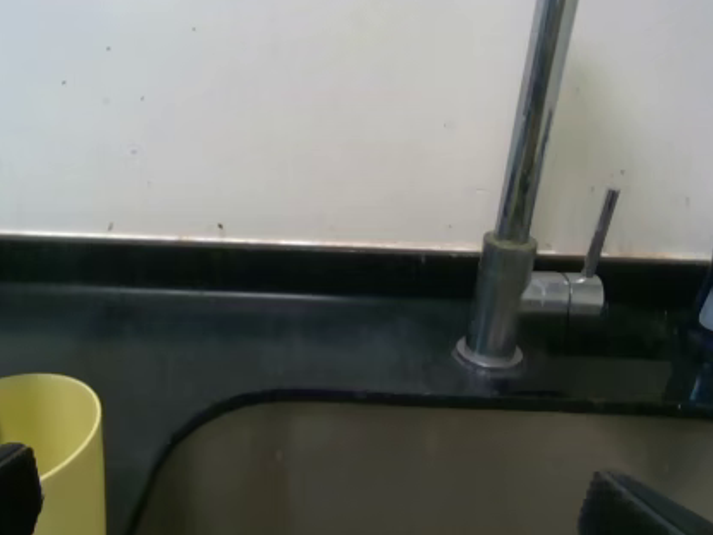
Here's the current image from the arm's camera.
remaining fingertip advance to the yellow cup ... 13.8cm.
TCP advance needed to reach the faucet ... 28.1cm.
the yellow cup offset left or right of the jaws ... 13.1cm left.
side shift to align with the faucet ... 13.9cm right.
